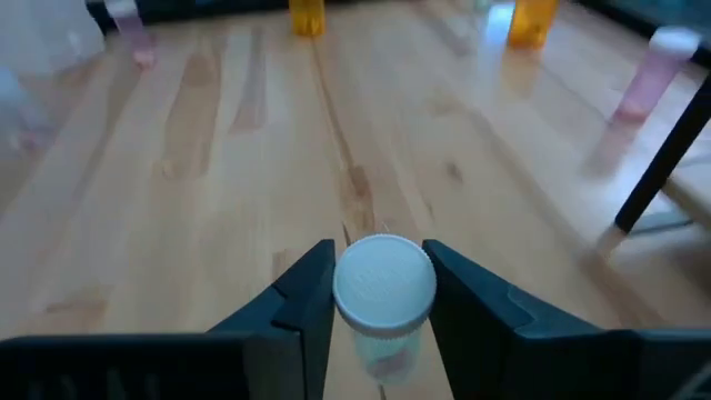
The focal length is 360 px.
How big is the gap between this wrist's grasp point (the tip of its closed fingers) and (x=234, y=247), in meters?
0.133

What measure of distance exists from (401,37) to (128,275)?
368 millimetres

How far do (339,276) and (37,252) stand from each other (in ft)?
0.751

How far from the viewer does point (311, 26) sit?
42.5cm

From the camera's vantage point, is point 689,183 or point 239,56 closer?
point 689,183

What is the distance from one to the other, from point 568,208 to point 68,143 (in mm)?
382

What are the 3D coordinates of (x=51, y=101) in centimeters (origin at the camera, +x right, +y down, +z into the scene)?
(-29.5, -9.6, 35.0)

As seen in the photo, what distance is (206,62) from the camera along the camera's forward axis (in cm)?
39.8

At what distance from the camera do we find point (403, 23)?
1.484ft

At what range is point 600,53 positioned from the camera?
1.224ft

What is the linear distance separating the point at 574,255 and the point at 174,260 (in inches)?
8.93

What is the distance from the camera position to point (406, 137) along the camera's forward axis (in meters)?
0.284

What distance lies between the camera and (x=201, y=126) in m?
0.308

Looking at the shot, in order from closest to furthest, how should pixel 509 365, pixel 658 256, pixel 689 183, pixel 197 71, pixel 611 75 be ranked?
pixel 509 365
pixel 689 183
pixel 658 256
pixel 611 75
pixel 197 71

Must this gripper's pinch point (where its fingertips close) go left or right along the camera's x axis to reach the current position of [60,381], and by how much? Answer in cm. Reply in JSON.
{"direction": "left", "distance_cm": 3.9}

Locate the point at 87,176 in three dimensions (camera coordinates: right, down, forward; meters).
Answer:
(-0.198, -0.018, 0.267)

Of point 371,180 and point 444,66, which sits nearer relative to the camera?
point 371,180

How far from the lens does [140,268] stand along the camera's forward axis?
0.206 m

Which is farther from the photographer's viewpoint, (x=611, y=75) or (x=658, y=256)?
(x=611, y=75)

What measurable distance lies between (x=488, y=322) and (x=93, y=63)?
49.9 centimetres

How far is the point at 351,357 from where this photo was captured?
0.545 ft

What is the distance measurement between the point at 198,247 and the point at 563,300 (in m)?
0.203

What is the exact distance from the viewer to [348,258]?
9.1 centimetres

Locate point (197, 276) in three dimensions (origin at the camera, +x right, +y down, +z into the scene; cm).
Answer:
(-8.7, 4.2, 20.1)

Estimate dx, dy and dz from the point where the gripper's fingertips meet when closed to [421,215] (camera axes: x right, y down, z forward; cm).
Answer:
(3.1, -0.9, 11.7)

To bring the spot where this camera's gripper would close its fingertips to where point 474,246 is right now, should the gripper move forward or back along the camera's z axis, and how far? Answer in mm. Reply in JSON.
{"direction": "forward", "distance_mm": 99}

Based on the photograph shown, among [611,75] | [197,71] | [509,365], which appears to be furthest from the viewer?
[197,71]
